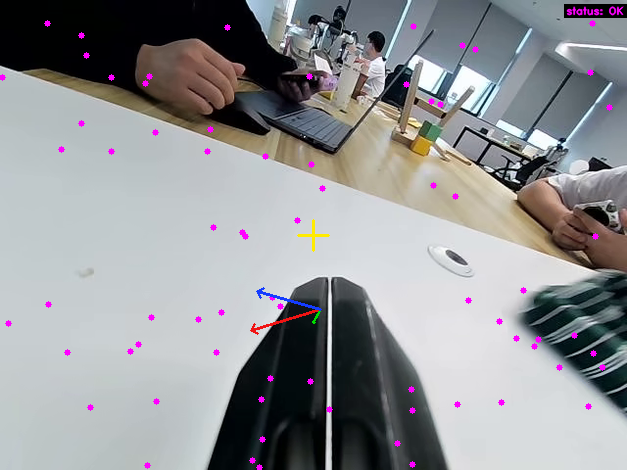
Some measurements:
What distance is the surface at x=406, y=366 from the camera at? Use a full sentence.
The z-distance from the camera to the surface at x=406, y=366 is 0.06 metres.
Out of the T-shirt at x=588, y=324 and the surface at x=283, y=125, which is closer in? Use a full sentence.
Weighing the T-shirt at x=588, y=324 against the surface at x=283, y=125 for camera distance, the nearer is the T-shirt at x=588, y=324.
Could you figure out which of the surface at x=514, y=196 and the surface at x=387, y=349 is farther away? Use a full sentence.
Of the surface at x=514, y=196 and the surface at x=387, y=349, the more remote from the camera is the surface at x=514, y=196.
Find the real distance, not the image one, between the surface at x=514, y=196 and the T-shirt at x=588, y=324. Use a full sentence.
The straight-line distance between the surface at x=514, y=196 and the T-shirt at x=588, y=324 is 0.78 metres.
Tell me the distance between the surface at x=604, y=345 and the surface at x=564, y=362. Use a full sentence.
From the surface at x=604, y=345 to the surface at x=564, y=362 it is 0.03 metres.
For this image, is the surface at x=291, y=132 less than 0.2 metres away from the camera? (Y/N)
N.
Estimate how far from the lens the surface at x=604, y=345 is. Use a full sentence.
The distance from the camera to the surface at x=604, y=345 is 0.24 metres.
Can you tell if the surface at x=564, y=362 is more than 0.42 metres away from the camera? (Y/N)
N.
